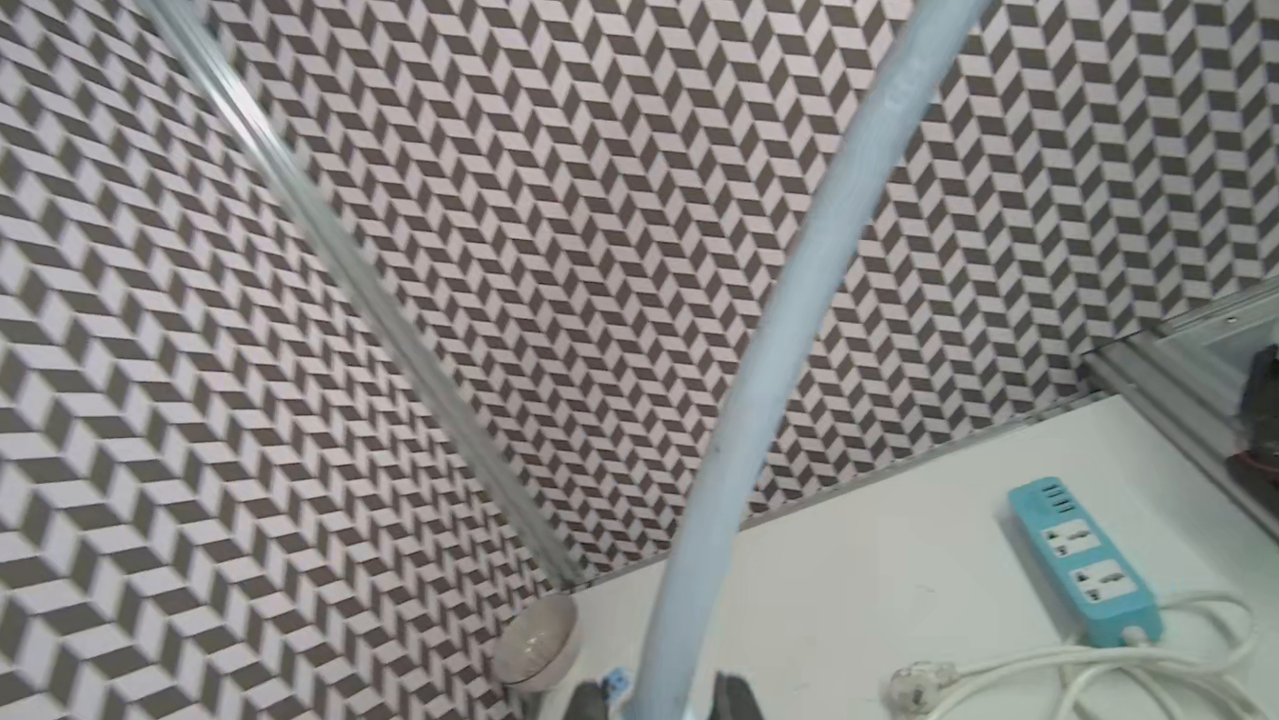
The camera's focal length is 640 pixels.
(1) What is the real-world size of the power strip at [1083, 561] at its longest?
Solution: Approximately 13.9 centimetres.
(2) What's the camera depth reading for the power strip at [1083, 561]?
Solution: Approximately 50.0 centimetres.
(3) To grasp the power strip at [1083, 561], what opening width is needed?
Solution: Approximately 5.6 centimetres.
